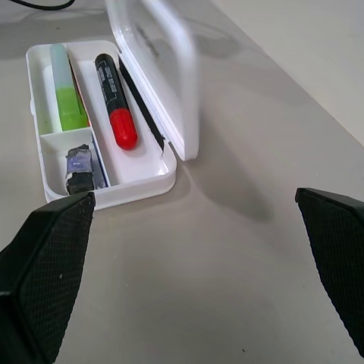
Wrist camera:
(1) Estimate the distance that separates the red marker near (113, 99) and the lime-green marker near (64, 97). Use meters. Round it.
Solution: 0.04 meters
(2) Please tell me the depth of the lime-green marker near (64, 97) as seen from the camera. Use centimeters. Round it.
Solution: 23 centimeters
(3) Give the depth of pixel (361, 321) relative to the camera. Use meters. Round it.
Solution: 0.07 meters
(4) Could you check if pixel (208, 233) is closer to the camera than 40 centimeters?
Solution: yes
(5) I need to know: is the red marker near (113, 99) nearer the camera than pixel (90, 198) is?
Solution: no
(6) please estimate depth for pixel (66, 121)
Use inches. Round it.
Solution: 9 inches
